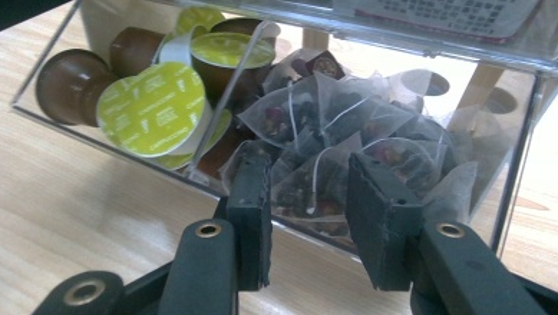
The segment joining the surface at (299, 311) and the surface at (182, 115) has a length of 0.126 meters.
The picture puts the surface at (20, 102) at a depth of 0.186 meters.
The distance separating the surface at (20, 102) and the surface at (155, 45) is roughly 0.086 meters.
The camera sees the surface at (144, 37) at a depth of 0.215 meters.
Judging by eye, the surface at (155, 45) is 0.212 meters from the camera.
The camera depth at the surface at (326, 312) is 0.176 meters.
